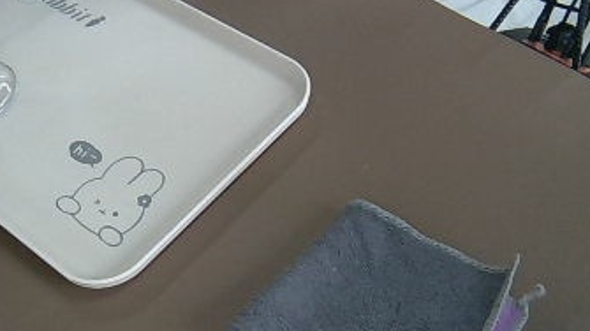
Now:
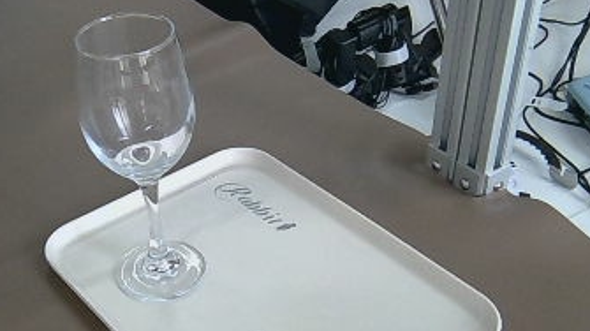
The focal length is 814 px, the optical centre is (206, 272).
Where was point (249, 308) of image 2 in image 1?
[65, 117]
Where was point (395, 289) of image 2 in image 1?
[209, 69]
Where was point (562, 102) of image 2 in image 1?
out of view
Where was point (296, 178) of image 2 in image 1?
out of view
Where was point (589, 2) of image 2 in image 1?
out of view
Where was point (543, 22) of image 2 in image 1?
out of view
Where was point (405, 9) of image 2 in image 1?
out of view
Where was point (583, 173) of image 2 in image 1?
out of view
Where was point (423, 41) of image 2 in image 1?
out of view
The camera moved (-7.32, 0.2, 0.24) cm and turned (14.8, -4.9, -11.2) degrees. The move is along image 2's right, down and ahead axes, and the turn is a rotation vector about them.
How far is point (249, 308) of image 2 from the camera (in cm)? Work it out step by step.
Match in image 1: (65, 117)
Lens distortion: small
With the camera's turn undone = (65, 117) rotated by (-14.8, 4.9, 11.2) degrees = (149, 312)
Parallax in x = 149 − 249 = -100 px
Pixels from centre = 149 − 206 = -57 px
Depth = (focal length × move right − pixels from centre × move ahead) ÷ parallax = (814 × (-7.32) − (-57) × 0.24) ÷ (-100) = (-5958.48 − (-13.68)) ÷ (-100) = -5944.8 ÷ (-100) = 59.4 cm
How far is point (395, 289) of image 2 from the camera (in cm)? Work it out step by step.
Match in image 1: (209, 69)
Lens distortion: small
With the camera's turn undone = (209, 69) rotated by (-14.8, 4.9, 11.2) degrees = (296, 293)
Parallax in x = 296 − 395 = -99 px
Pixels from centre = 296 − 206 = 90 px
Depth = (focal length × move right − pixels from centre × move ahead) ÷ parallax = (814 × (-7.32) − 90 × 0.24) ÷ (-99) = (-5958.48 − 21.6) ÷ (-99) = -5980.08 ÷ (-99) = 60.4 cm
